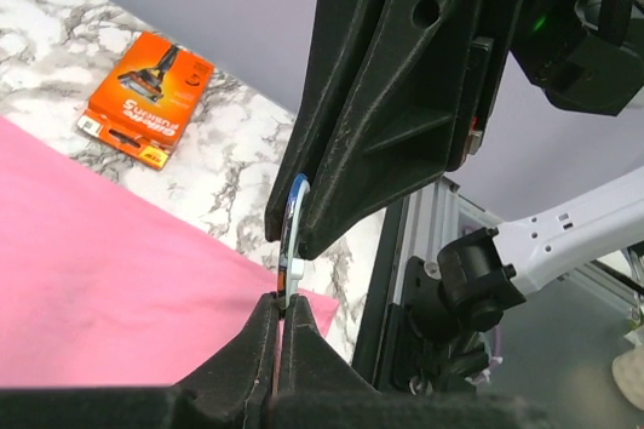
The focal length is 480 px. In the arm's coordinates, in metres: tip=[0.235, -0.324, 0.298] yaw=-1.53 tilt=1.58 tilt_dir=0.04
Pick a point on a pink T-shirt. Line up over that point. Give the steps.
Pink T-shirt: at (56, 279)
Spot straight below the gripper: (285, 305)
Gap right in the image ≈ -0.101 m
Gap up in the image ≈ 0.158 m
Image right, in the arm's axes = (cos(yaw), sin(yaw)) = (cos(-1.53), sin(-1.53)) = (0.041, -0.999)
Image up, in the arm's axes = (-sin(yaw), cos(yaw)) = (0.999, 0.041)
Move = gap right × image right + gap up × image up = -0.101 × (0.041, -0.999) + 0.158 × (0.999, 0.041) = (0.154, 0.107) m
Goal = tip + move = (0.235, -0.324) + (0.154, 0.107) = (0.389, -0.217) m
Distance to move = √(0.154² + 0.107²) = 0.188 m
Already lined up (within 0.02 m)? 0.188 ≥ 0.02, so no
